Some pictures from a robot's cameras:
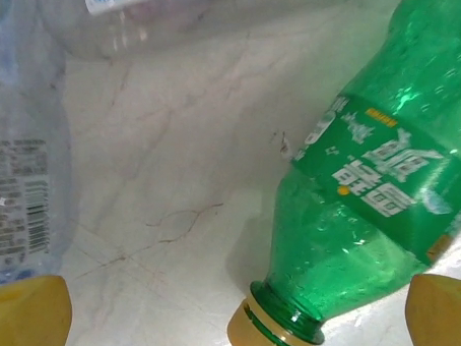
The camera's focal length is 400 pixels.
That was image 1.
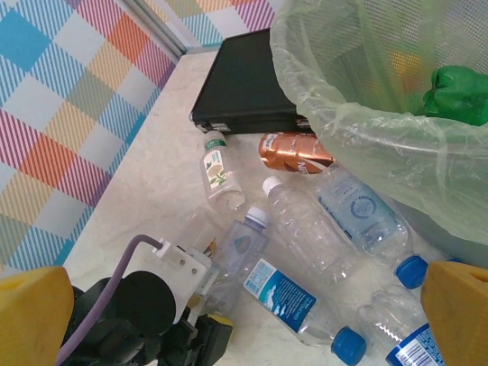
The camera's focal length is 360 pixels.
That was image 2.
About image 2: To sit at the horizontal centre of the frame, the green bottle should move left.
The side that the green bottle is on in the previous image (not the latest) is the right.
